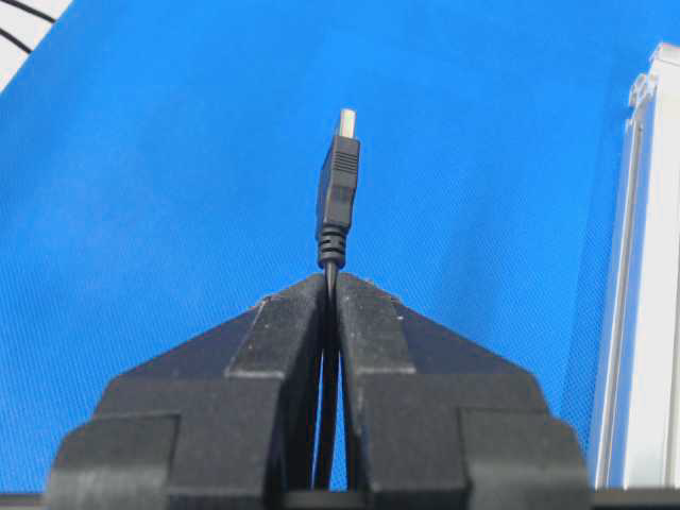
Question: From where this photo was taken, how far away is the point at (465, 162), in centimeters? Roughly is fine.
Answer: 27 centimeters.

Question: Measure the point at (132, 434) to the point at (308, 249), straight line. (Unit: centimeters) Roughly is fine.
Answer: 18 centimeters.

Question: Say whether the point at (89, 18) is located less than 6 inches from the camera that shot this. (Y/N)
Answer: N.

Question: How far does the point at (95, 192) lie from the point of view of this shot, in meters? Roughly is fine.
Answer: 0.25 meters.

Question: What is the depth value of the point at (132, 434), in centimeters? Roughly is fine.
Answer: 7 centimeters.

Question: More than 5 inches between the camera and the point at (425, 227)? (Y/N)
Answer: Y.

